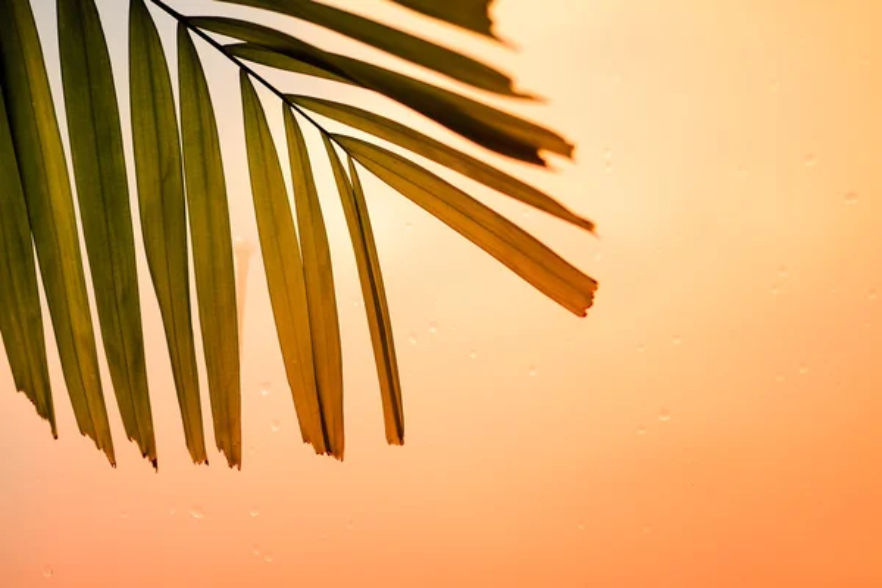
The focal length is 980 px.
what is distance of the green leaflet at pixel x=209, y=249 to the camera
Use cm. About 63.9 cm.
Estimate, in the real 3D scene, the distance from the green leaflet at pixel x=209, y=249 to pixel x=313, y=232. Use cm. About 7.5 cm.
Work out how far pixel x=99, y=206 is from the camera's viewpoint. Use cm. About 61.0 cm.
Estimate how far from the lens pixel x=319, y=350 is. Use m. About 0.673 m.
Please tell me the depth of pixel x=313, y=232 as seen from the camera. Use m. About 0.678 m.
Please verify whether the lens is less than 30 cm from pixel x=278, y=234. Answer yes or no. No.
